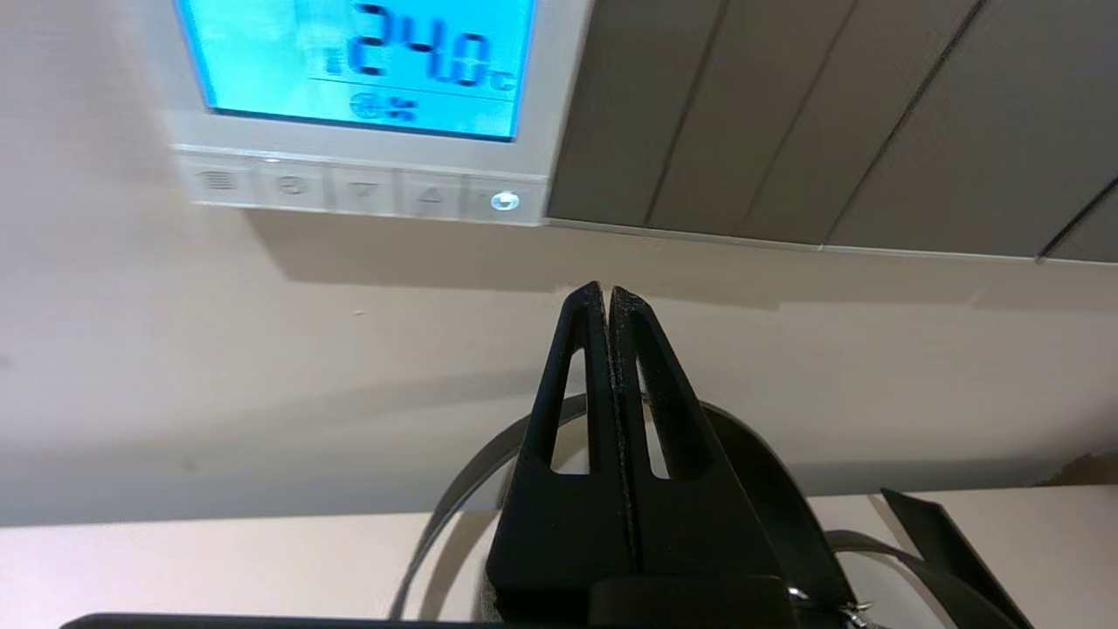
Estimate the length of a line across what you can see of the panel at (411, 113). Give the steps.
Actual span ~ 8.4 cm
Edges: (162, 113), (566, 113)
Apparent span = 566 - 162 = 404 px
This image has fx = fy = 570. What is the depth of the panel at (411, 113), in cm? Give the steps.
Depth = focal length * actual span / apparent span = 570 * 8.4 / 404 = 11.9 cm
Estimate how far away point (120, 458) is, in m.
0.252
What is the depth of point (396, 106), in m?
0.122
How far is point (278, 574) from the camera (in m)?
0.242
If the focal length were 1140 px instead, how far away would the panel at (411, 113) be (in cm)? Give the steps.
Depth = focal length * actual span / apparent span = 1140 * 8.4 / 404 = 23.7 cm
